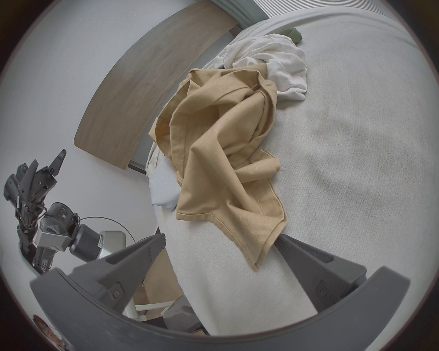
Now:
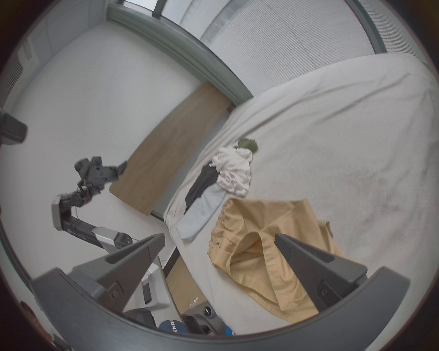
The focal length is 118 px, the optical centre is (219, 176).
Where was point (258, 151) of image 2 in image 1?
[303, 44]
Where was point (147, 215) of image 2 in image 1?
[124, 168]
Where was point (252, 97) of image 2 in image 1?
[267, 18]
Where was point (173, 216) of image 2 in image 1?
[154, 167]
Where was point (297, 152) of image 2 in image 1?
out of view
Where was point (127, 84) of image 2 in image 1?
out of view
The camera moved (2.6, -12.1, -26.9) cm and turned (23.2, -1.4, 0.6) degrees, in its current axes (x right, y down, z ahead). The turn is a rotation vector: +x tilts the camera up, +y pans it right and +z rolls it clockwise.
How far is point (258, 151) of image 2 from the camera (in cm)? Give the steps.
In image 1: (303, 44)
Lens distortion: too large to triangulate
Estimated depth ≈ 50.5 cm
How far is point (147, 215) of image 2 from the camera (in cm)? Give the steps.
In image 1: (124, 168)
Lens distortion: too large to triangulate
Estimated depth ≈ 85.7 cm
